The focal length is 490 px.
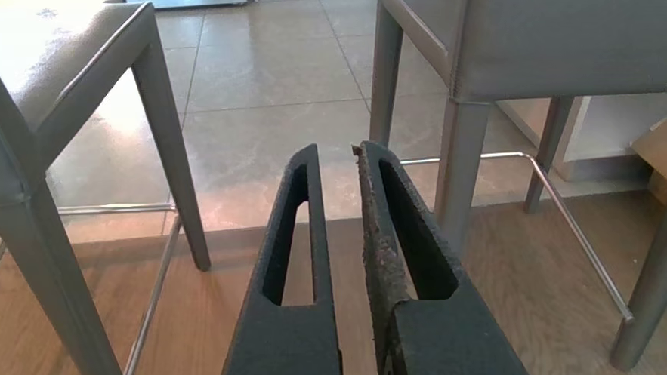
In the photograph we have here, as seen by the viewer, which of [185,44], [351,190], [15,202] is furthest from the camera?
[185,44]

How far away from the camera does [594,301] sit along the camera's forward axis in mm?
966

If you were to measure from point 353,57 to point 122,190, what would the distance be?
105.2 cm

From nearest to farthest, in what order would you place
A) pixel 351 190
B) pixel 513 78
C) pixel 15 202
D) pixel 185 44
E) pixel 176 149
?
pixel 15 202 → pixel 513 78 → pixel 176 149 → pixel 351 190 → pixel 185 44

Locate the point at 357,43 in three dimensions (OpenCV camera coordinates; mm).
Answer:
(104, -600, 2022)

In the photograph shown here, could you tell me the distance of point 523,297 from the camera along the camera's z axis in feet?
3.19

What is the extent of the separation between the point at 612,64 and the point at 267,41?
1.71 metres

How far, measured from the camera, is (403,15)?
686 millimetres

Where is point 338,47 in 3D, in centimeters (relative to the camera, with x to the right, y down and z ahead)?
(2.2, -57.7, 199.4)

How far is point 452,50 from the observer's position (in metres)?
0.51

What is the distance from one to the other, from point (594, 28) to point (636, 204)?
0.88m

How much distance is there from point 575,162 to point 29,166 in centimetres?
117.5

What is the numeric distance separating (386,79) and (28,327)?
32.83 inches

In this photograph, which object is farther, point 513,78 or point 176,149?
point 176,149

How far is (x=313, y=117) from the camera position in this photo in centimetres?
154.3

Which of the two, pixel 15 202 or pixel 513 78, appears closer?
pixel 15 202

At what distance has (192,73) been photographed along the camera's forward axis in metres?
1.81

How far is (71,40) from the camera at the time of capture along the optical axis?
0.57m

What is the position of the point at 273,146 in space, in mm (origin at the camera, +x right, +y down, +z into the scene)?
(-174, -120, 1415)

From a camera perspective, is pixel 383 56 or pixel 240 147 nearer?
pixel 383 56

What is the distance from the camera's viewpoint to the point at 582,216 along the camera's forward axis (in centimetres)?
116.0

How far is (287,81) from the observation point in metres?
1.75

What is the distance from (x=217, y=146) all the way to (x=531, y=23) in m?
1.08
